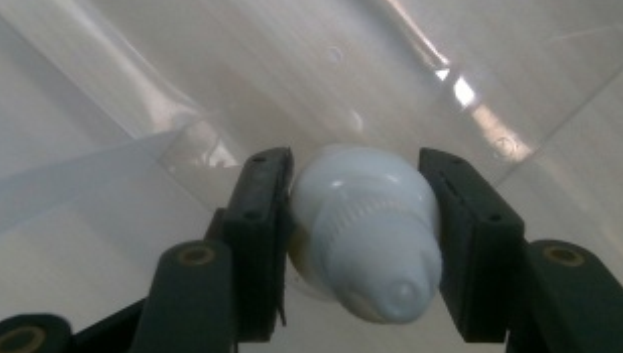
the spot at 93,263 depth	163 millimeters
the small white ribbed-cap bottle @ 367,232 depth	71 millimeters
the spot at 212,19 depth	143 millimeters
